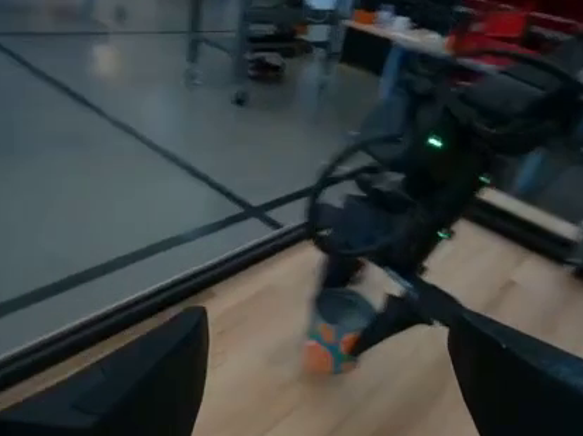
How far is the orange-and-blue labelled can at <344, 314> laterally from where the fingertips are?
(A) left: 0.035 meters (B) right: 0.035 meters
(B) right: 0.035 meters
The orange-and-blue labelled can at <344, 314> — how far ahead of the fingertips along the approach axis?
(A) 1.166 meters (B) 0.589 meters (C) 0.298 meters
(C) 0.298 meters
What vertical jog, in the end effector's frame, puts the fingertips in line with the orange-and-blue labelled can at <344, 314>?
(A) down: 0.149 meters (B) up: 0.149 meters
(A) down: 0.149 meters
